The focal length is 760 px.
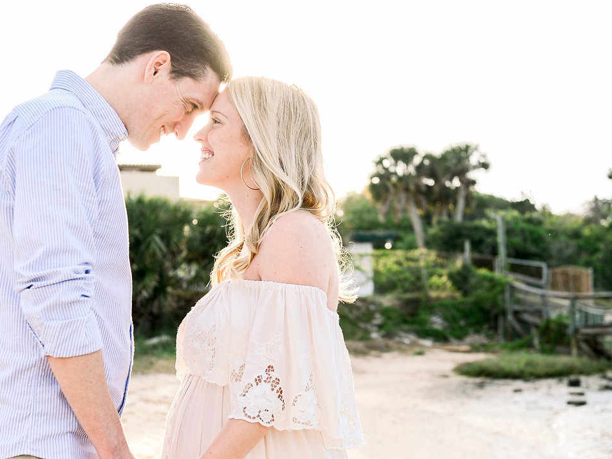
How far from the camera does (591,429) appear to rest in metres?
10.3

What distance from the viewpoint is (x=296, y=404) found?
75.5 inches

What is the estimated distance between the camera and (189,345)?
2.10 meters

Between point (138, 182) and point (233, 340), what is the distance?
17354mm

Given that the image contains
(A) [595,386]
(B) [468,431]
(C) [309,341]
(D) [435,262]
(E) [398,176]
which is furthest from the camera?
(E) [398,176]

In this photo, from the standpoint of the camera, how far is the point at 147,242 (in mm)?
16469

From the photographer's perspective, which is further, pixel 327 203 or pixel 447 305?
pixel 447 305

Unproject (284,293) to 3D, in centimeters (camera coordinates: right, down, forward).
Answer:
(-6, 16, 195)

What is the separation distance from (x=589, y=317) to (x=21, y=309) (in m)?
20.4

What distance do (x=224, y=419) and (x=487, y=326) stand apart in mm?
21563

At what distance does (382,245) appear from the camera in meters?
31.8

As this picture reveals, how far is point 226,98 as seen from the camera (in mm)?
2116

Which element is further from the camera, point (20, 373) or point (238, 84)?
point (238, 84)

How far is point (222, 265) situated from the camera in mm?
2361

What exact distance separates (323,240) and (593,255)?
29.2 metres

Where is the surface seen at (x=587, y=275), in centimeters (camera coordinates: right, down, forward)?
(935, 154, 2487)

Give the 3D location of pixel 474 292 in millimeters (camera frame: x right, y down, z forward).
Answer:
(5193, 1954, 23244)

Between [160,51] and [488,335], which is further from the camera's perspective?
[488,335]

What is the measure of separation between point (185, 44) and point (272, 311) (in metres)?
0.70

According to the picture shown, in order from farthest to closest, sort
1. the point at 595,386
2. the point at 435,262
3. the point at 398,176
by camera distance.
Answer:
the point at 398,176 → the point at 435,262 → the point at 595,386

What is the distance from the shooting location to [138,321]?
662 inches

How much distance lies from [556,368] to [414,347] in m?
4.11

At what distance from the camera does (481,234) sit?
30.4 m
